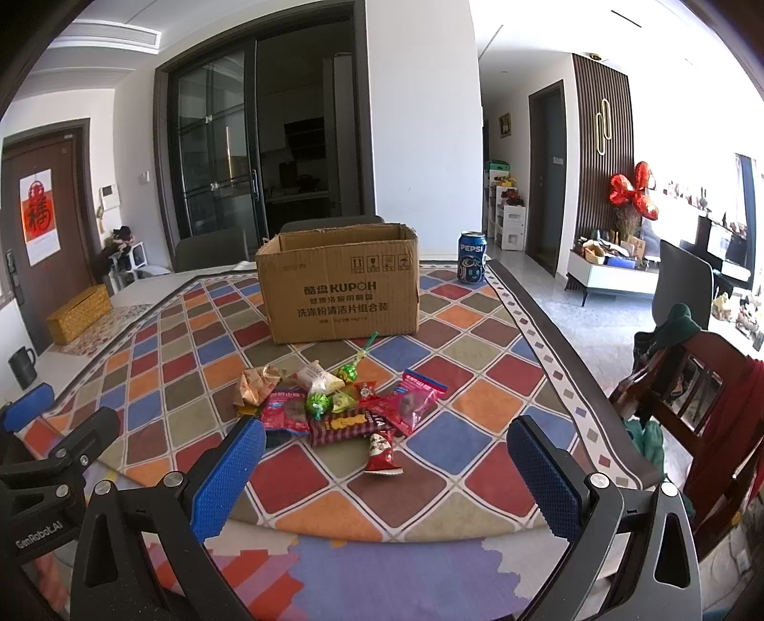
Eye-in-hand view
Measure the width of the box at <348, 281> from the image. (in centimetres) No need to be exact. 23 centimetres wide.
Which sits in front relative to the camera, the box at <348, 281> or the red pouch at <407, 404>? The red pouch.
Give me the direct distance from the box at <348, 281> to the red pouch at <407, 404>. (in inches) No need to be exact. Straight line: 7 inches.
